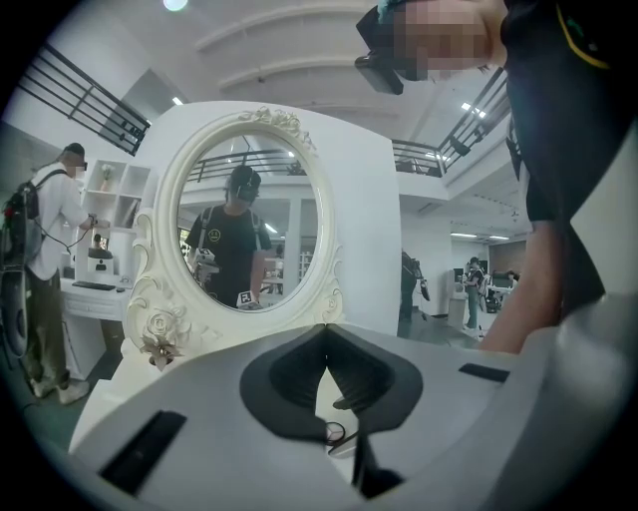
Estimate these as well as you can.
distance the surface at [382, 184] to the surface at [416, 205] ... 275.7 cm
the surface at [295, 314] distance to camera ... 43.9 cm
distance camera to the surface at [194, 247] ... 30.7 cm
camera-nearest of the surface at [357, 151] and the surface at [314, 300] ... the surface at [314, 300]
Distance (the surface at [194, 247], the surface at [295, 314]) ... 33.6 cm
